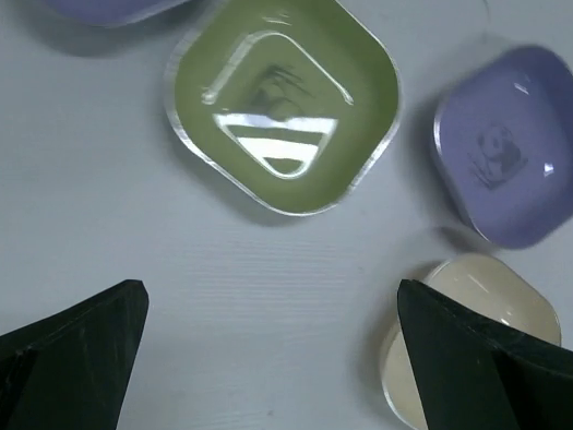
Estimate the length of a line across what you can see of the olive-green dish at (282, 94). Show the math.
Physical size ~ 14.2 cm
Edge pixels: (207, 22), (365, 171)
Size in the image = sqrt((365 - 207)**2 + (171 - 22)**2) = 217 px
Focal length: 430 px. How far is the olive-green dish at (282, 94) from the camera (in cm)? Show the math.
Depth = focal length * physical size / size in the image = 430 * 14.2 / 217 = 28.1 cm
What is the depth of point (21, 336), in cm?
9.3
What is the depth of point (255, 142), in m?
0.308
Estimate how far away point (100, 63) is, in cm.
28.1
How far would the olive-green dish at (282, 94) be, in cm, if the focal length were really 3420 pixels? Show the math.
Depth = focal length * physical size / size in the image = 3420 * 14.2 / 217 = 223.8 cm
